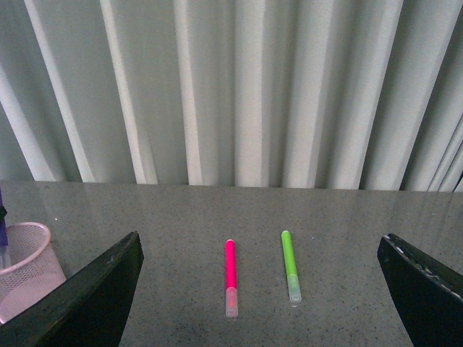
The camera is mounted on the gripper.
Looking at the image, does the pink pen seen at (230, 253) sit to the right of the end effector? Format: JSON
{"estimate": false}
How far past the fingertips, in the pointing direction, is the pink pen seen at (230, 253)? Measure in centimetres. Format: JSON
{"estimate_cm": 25.5}
